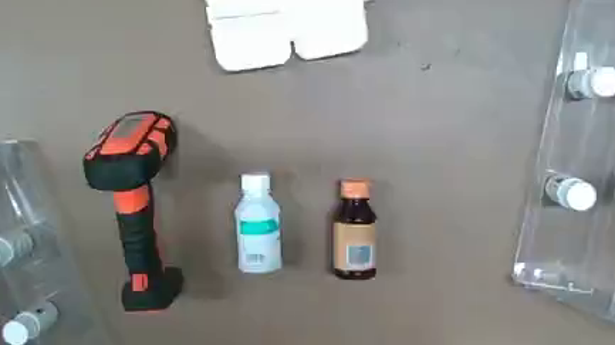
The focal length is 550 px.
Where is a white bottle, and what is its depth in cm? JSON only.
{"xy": [257, 226], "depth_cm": 54.8}
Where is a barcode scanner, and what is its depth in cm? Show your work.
Location: (135, 212)
Edge pixels: (128, 114), (136, 310)
Apparent span = √((136 - 128)² + (310 - 114)²) = 196 px
Physical span ≈ 19.6 cm
Depth = focal length · physical span / apparent span = 550 · 19.6 / 196 = 55.0 cm
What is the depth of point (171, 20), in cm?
55.6
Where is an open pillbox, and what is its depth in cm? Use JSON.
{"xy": [286, 3], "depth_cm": 53.6}
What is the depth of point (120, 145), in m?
0.505
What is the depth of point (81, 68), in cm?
56.8
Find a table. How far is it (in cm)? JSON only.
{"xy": [300, 331], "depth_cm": 61.0}
